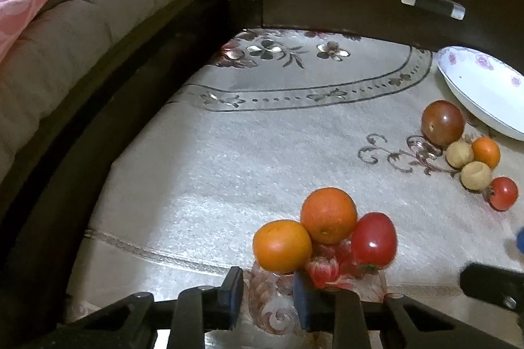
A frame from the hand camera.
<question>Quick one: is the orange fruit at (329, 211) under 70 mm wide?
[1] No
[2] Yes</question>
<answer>2</answer>
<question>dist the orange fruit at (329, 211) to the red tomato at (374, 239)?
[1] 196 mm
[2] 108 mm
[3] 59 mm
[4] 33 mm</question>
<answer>4</answer>
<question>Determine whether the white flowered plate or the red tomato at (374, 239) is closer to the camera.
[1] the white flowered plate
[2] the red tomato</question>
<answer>2</answer>
